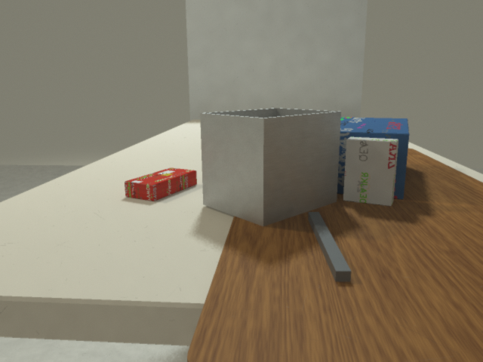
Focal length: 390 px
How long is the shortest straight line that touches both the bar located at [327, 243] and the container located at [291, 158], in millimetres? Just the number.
15
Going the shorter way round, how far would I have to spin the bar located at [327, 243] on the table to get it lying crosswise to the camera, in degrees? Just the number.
89
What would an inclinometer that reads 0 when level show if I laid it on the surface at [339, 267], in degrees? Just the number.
1
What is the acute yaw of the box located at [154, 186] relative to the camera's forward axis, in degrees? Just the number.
28
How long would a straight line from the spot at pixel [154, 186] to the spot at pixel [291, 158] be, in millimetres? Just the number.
155
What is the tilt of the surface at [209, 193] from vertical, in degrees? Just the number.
0
